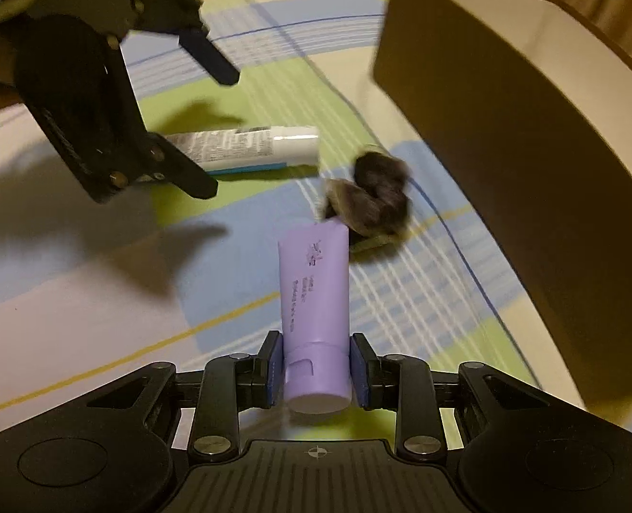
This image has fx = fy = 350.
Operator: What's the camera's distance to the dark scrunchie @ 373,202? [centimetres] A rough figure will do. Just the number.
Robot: 19
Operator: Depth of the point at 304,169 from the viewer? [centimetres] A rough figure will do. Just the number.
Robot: 23
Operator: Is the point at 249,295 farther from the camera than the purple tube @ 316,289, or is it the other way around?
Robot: point at 249,295
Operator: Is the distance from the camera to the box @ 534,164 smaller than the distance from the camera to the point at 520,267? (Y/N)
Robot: Y
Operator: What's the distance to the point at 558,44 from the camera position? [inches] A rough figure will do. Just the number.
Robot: 11
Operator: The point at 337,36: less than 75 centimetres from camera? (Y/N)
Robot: Y
